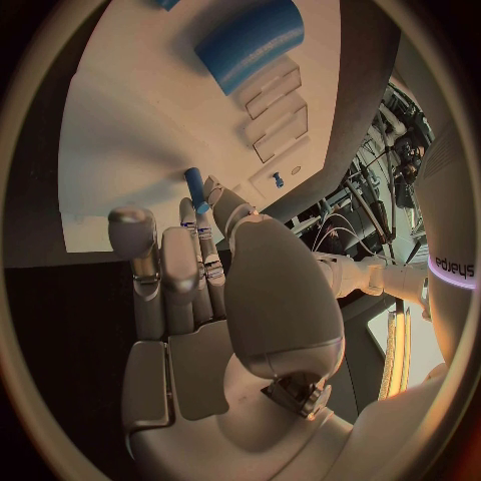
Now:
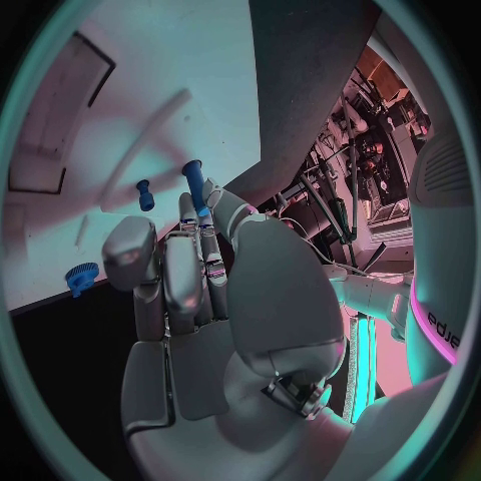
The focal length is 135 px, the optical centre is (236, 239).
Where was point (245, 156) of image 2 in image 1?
[316, 166]
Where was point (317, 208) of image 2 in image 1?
[362, 212]
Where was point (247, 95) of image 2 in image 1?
[325, 136]
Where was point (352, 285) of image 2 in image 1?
[389, 272]
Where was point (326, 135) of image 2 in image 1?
[366, 140]
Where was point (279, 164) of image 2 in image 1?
[332, 171]
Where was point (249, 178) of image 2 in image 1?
[313, 181]
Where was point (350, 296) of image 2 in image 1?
[387, 281]
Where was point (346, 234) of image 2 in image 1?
[386, 234]
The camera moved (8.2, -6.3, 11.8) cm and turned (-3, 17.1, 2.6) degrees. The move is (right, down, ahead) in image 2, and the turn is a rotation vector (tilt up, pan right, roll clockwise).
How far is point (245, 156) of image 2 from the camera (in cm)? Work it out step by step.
Same point in image 1: (316, 166)
Lens distortion: too large to triangulate
Depth by eye ≈ 18.2 cm
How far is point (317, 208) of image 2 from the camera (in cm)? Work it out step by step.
Same point in image 1: (362, 212)
Lens distortion: too large to triangulate
Depth by eye ≈ 125.0 cm
